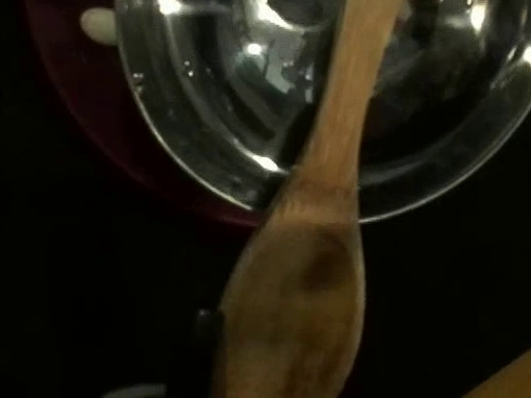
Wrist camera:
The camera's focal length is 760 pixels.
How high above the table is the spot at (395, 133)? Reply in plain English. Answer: Its height is 6.2 centimeters.
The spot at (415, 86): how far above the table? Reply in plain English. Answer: Its height is 5.9 centimeters.
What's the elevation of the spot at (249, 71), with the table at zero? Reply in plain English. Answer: Its height is 4.7 centimeters.
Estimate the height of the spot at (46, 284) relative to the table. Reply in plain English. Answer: It's 0.0 centimeters up.
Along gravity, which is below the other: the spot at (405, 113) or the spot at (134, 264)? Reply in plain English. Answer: The spot at (134, 264) is lower.
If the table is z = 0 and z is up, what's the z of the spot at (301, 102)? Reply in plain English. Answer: Its height is 5.0 centimeters.
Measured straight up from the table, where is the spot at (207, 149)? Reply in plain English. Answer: It's 5.8 centimeters up.
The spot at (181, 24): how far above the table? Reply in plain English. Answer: It's 4.7 centimeters up.
